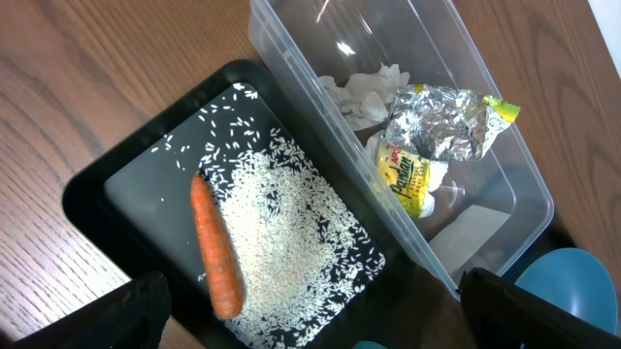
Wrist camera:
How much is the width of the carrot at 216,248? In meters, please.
0.025 meters
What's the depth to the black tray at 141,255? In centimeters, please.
27.3 centimeters
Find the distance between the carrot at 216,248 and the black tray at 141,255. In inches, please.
2.6 inches
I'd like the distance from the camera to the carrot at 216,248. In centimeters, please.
27.3 centimeters
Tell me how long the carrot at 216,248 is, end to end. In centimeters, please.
12.4 centimeters
